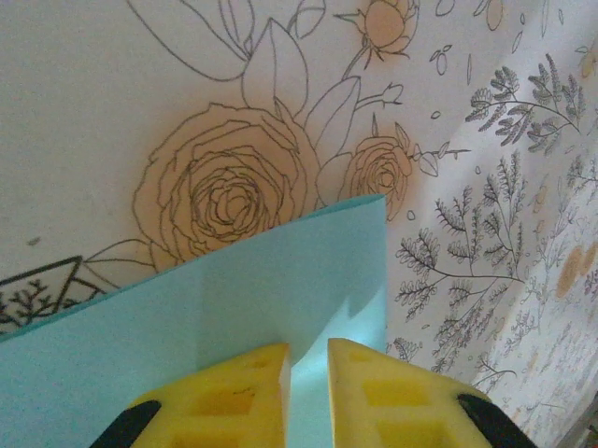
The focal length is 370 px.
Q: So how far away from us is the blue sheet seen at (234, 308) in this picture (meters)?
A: 0.077 m
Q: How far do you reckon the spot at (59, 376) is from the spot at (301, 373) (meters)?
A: 0.057 m
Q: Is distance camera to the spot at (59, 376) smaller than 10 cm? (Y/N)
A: Y
